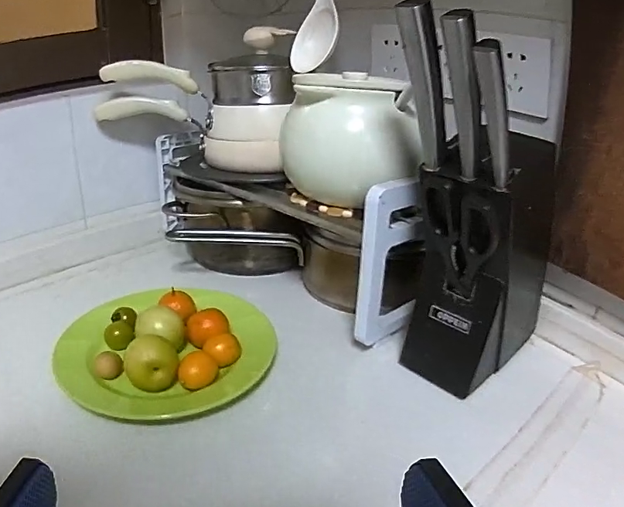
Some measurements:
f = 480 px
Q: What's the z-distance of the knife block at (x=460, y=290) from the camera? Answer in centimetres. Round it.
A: Roughly 41 centimetres
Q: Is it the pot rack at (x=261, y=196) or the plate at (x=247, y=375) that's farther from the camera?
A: The pot rack
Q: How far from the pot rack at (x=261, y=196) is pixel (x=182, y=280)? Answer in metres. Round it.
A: Roughly 0.17 metres
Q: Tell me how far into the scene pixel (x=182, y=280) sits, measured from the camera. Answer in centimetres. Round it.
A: Roughly 61 centimetres
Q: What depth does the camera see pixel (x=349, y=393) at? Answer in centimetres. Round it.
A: Roughly 42 centimetres
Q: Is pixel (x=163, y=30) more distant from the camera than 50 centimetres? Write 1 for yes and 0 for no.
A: 1
